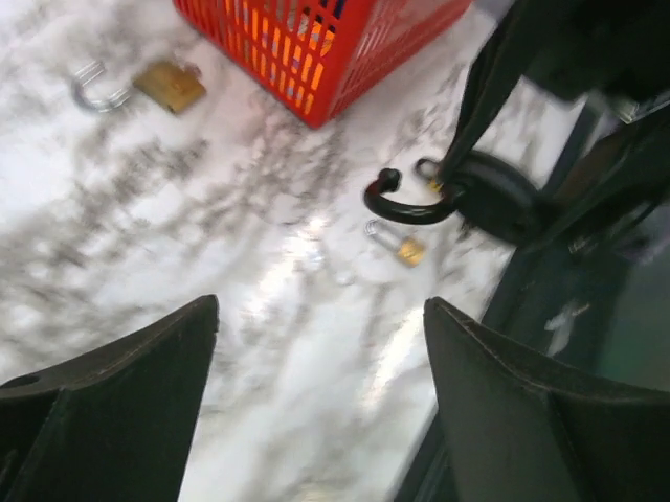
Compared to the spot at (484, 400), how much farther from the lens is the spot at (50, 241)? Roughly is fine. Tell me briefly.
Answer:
Roughly 291mm.
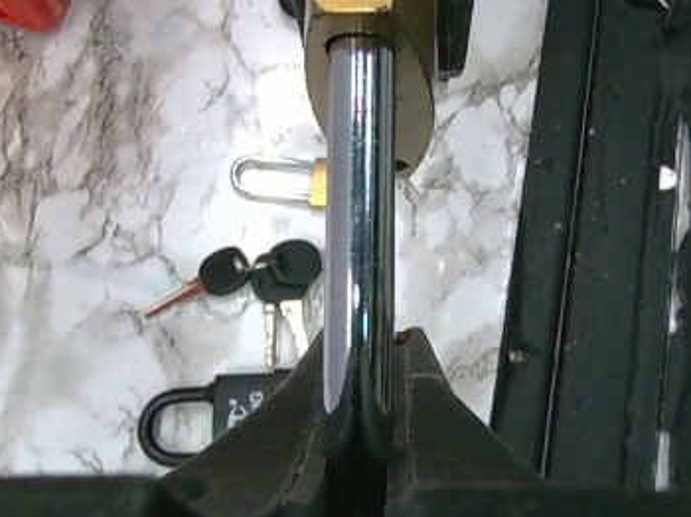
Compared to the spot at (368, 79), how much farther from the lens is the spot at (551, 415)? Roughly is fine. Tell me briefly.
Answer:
Roughly 349mm.
